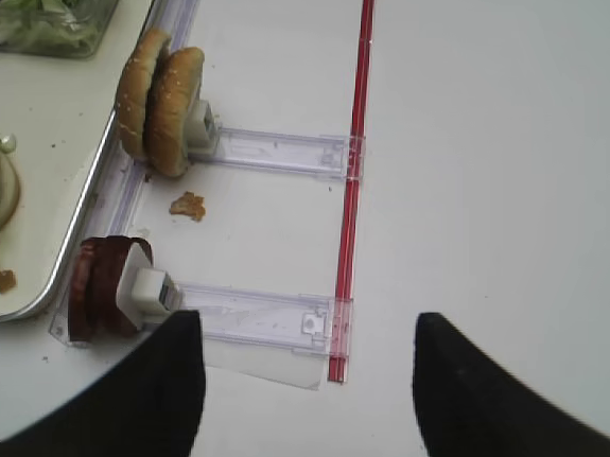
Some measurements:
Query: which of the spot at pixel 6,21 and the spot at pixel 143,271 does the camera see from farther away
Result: The spot at pixel 6,21
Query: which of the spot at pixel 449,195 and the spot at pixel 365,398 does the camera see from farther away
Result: The spot at pixel 449,195
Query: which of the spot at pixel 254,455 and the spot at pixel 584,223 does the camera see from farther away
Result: The spot at pixel 584,223
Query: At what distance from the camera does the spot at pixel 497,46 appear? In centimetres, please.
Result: 46.1 cm
